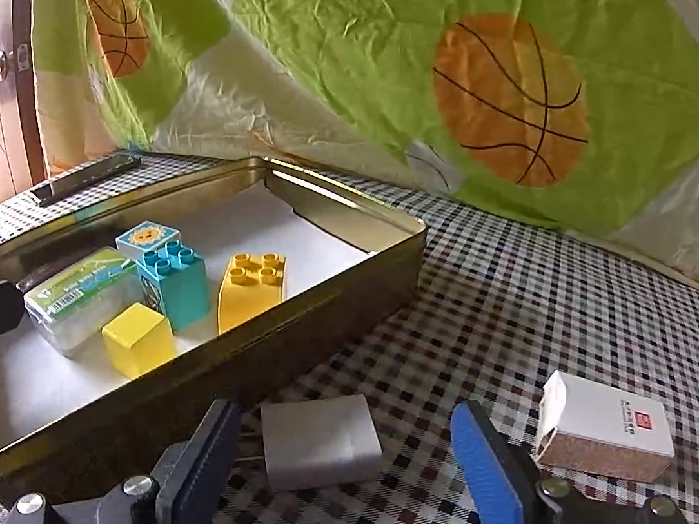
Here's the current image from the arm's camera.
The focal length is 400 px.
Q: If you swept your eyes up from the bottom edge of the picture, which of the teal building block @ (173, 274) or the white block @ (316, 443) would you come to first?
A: the white block
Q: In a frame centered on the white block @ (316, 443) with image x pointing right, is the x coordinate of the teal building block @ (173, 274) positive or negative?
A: negative
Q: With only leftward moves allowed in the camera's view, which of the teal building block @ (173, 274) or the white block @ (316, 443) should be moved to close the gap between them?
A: the white block
